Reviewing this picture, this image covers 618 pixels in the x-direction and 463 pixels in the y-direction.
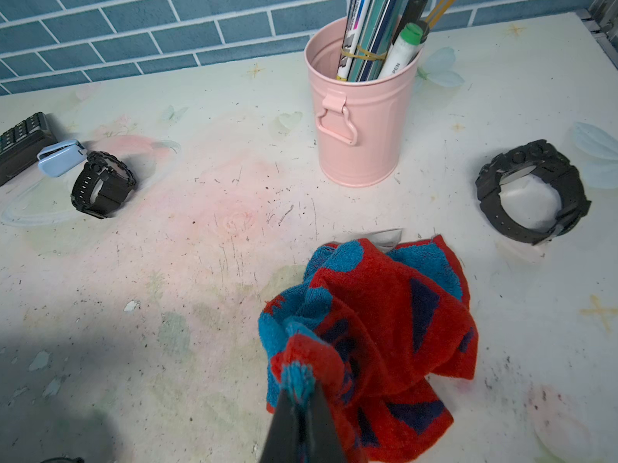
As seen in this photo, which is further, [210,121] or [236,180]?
[210,121]

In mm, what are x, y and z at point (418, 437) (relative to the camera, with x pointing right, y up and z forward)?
(75, -133, 180)

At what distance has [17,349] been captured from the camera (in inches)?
10.15

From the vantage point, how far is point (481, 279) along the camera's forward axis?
0.240 m

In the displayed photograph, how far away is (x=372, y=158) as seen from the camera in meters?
0.270

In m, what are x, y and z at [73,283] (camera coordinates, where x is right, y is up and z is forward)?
(-0.276, -0.056, 0.289)

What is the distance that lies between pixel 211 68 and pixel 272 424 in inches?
21.29

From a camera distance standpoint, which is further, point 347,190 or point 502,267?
point 347,190

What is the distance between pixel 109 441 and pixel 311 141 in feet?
1.176

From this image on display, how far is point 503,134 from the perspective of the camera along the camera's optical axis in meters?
0.315

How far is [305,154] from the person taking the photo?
0.340 m

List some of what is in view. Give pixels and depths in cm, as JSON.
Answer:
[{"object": "red-and-blue cloth", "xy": [383, 321], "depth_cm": 18.8}]

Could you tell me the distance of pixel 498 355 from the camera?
21.1 centimetres

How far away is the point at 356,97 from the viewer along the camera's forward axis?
0.705ft

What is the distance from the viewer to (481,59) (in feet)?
1.257

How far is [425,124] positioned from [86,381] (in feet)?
1.494

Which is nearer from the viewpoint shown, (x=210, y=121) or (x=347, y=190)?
(x=347, y=190)

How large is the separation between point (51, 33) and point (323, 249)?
63.4 cm
